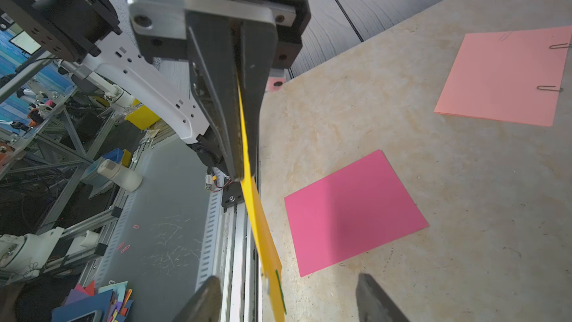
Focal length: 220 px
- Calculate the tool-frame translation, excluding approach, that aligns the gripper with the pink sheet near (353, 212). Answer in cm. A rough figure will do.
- 10 cm to the right / 16 cm down
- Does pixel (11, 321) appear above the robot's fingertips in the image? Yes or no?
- no
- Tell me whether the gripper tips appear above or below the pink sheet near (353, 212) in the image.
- below
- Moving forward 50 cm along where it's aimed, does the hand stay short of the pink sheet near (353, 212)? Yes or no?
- no
